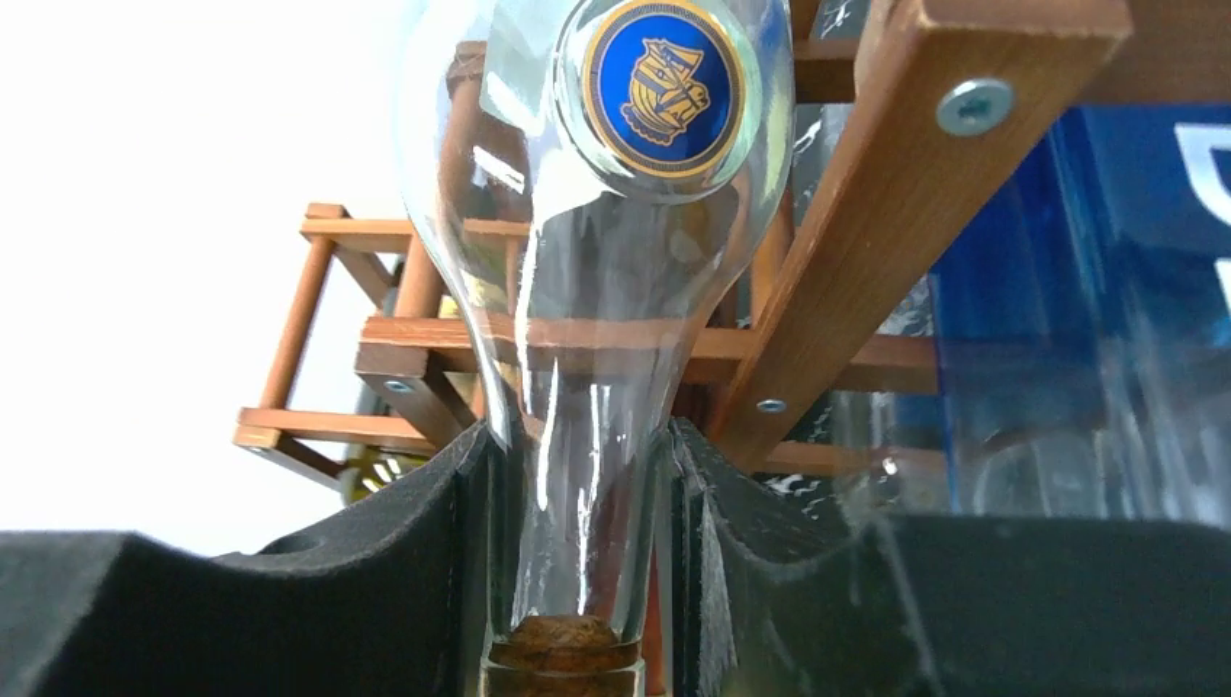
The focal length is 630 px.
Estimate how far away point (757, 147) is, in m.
0.116
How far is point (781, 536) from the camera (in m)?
0.074
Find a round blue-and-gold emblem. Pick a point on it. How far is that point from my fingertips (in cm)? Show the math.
Where the fingertips would meet: pixel (583, 429), depth ≈ 14.9 cm
Round blue-and-gold emblem: pixel (659, 76), depth ≈ 10.6 cm
Ahead = object depth − fingertip depth = 10.6 − 14.9 = -4.3 cm
Right of the fingertips ≈ 1.5 cm
Down from the fingertips ≈ -6.5 cm
Distance = √(ahead² + right² + down²) = √((-4.3)² + 1.5² + (-6.5)²) = 7.9 cm
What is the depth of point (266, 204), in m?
0.461
